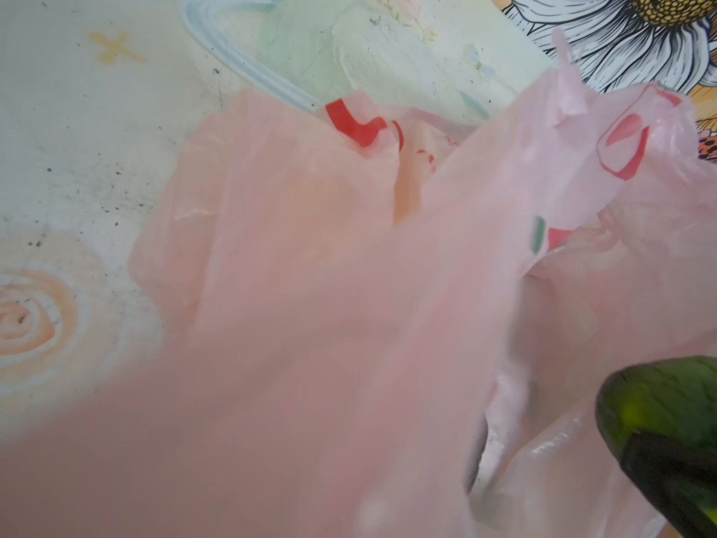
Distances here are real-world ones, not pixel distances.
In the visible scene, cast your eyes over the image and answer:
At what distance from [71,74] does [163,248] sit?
93 mm

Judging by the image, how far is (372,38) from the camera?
25.2 cm

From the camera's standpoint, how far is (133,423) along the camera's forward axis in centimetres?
12.7

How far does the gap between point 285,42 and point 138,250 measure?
0.164 metres

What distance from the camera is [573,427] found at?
195 mm

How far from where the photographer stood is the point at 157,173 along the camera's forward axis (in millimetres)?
154

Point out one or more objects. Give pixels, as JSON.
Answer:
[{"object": "green fruit", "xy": [691, 409]}, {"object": "film", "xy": [323, 303]}]

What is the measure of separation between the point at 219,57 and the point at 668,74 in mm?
576

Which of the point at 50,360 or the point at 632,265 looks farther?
the point at 632,265

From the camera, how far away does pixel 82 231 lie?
136 millimetres

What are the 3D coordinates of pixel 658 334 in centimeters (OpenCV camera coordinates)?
(19.7, 4.0, 19.2)

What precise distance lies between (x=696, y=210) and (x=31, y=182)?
343mm

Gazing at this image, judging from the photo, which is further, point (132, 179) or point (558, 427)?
point (558, 427)

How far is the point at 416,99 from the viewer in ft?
0.842

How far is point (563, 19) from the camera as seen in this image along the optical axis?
1.217 ft

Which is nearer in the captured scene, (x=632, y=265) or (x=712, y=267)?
(x=712, y=267)

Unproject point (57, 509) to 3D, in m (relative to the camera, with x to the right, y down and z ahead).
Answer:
(-0.106, 0.079, 0.113)

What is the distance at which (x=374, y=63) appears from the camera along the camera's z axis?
0.802 ft
